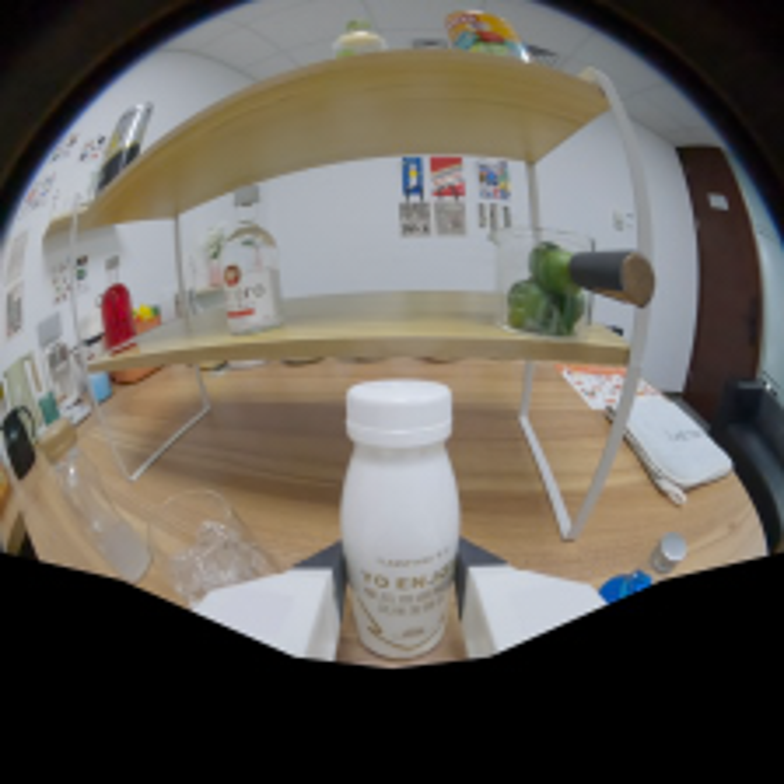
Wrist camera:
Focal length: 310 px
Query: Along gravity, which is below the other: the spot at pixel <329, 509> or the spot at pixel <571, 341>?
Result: The spot at pixel <329, 509>
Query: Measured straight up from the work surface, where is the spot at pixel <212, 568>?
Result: 0.069 m
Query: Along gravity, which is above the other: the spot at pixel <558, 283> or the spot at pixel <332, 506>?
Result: The spot at pixel <558, 283>
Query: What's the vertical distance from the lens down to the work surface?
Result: 0.199 m
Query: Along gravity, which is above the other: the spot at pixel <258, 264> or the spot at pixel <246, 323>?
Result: The spot at pixel <258, 264>
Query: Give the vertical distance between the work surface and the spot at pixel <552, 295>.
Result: 0.183 m
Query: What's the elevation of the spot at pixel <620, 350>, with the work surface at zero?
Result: 0.158 m
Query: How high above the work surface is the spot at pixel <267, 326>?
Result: 0.164 m
